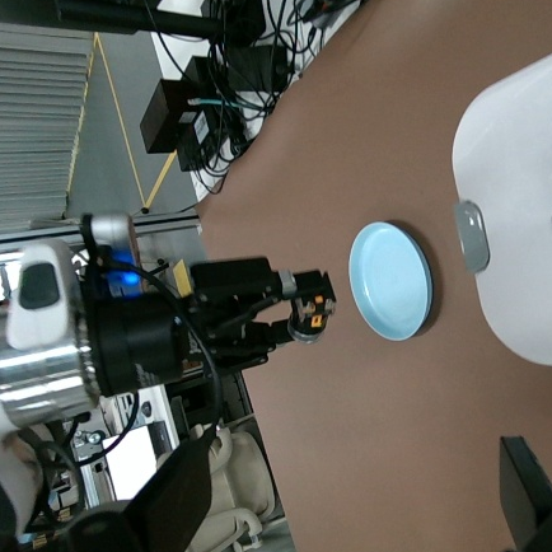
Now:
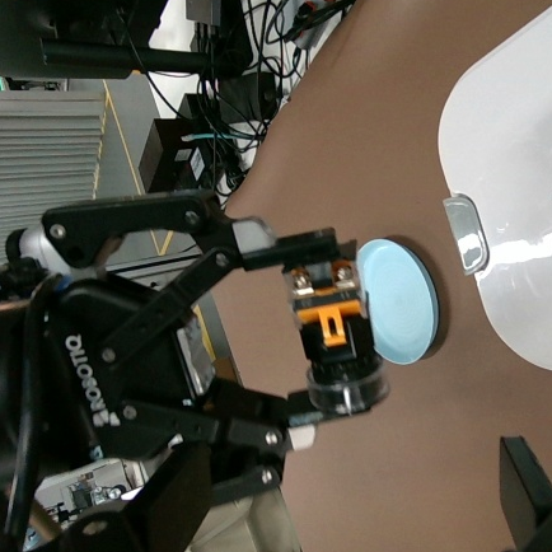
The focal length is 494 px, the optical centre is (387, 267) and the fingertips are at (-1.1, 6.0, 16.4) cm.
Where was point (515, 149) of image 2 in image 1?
[522, 168]
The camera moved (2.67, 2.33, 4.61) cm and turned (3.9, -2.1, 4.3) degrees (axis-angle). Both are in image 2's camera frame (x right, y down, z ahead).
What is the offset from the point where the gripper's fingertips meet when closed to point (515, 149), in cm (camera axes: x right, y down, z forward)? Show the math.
In image 1: (522, 168)
Lens distortion: small
Without the rotation = (522, 168) rotated by (-3.9, 2.1, -4.3) degrees = (533, 191)
Shift in y = 191 - 149 = 42 px
Pixels from centre = 191 - 267 = -76 px
Depth = (focal length * move down - pixels from centre * move ahead) / shift = (494 * 2.33 - (-76) * 4.61) / 42 = (1151.02 - (-350.36)) / 42 = 1501.38 / 42 = 35.7 cm
Right of the camera = (x - centre x) * depth / focal length = (515 - 387) * 35.7 / 494 = 9.3 cm
Down from the camera = (y - centre y) * depth / focal length = (149 - 267) * 35.7 / 494 = -8.5 cm
Offset = (right, down, depth) - fingertips = (9.3, -8.5, 35.7) - (-1.1, 6.0, 16.4) = (10.4, -14.5, 19.3) cm
Would the fingertips close on that exact spot? no
